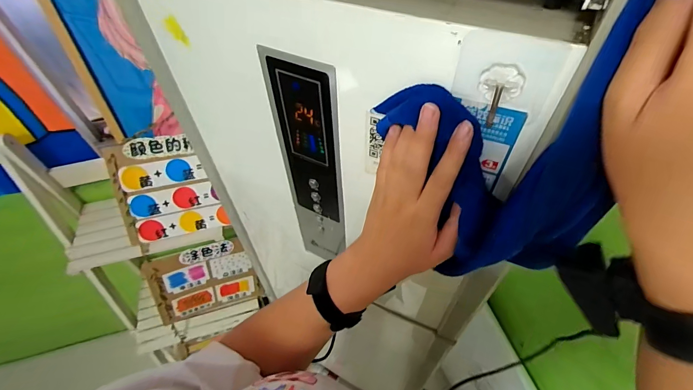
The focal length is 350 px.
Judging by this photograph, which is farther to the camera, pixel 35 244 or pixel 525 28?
pixel 35 244

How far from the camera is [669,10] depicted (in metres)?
0.153

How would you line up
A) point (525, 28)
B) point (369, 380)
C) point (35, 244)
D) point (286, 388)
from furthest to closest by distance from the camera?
point (369, 380), point (35, 244), point (286, 388), point (525, 28)

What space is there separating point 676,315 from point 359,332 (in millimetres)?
1242

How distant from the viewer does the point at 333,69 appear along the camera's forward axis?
0.283 meters

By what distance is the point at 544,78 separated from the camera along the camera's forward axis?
21.7 cm

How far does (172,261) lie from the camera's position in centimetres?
84.6

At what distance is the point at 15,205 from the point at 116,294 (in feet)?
1.131

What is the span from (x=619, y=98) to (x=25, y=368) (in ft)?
6.306

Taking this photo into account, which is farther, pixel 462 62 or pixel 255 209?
pixel 255 209

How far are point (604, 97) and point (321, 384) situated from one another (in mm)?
296

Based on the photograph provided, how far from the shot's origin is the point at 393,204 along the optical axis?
0.295 meters

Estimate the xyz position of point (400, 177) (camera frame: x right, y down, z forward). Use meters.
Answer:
(0.044, -0.014, 0.282)

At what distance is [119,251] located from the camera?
80.0 centimetres

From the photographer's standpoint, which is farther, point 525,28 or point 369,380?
point 369,380

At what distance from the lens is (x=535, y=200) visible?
9.49 inches

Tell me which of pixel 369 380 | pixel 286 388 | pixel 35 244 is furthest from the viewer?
pixel 369 380

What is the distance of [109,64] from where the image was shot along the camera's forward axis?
0.791 m

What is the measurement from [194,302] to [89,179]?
1.314ft

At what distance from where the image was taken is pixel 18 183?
802mm

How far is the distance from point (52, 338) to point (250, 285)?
0.940 metres

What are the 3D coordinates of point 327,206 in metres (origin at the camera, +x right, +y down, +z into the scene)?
(-0.024, 0.014, 0.444)

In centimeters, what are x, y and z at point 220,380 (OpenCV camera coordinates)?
(-10.9, 16.1, 30.1)
